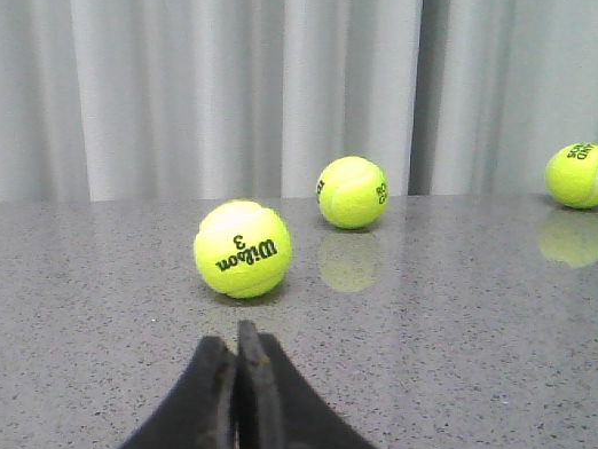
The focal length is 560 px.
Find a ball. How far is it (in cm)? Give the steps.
Position in the image: (242, 245)
Endpoints: (194, 248), (291, 248)
Apparent size = 291 - 194 = 97 px
True size ≈ 6.5 cm
Depth = focal length × true size / apparent size = 560 × 6.5 / 97 = 37.5 cm
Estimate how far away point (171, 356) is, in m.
0.32
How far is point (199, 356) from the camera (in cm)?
10.2
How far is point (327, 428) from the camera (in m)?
0.08
